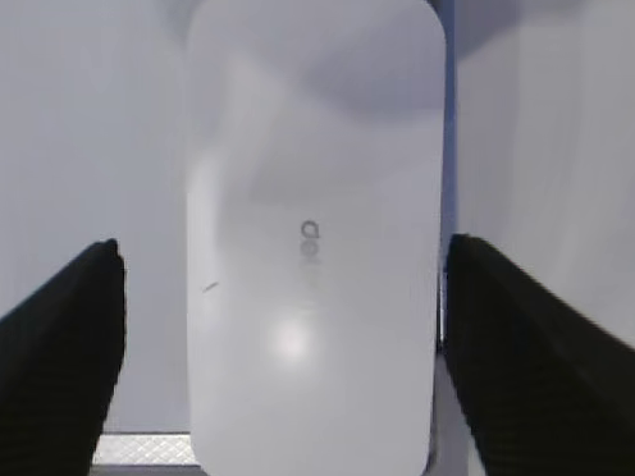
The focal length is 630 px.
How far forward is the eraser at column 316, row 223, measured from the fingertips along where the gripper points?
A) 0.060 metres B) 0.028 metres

B

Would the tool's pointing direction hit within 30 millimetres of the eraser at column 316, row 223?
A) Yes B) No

A

